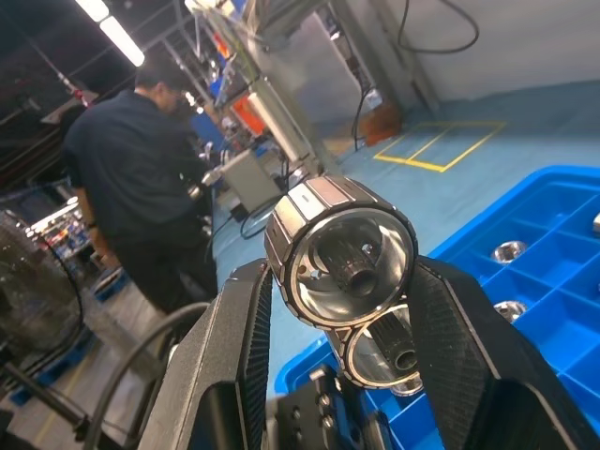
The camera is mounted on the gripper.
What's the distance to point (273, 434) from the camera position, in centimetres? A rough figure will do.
About 17 cm.
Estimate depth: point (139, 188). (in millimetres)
About 1230 mm.
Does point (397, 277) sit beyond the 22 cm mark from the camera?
No.
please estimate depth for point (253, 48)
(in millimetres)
About 822 mm.
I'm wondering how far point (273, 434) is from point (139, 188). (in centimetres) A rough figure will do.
About 119 cm.
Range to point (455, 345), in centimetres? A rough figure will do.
About 7 cm.
